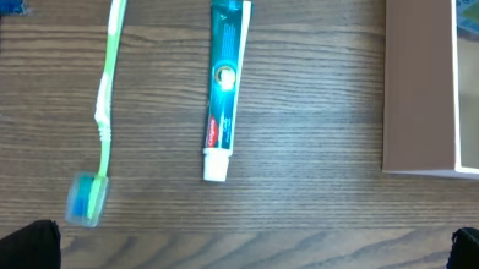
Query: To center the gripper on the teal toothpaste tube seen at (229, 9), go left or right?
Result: Going by the photo, left.
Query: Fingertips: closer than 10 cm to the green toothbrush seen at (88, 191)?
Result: No
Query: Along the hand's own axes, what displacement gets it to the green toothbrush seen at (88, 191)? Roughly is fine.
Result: Move the gripper 12 cm left, 11 cm down and 15 cm forward.
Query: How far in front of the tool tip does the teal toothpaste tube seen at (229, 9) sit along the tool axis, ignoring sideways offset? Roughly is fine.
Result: That'd be 25 cm.
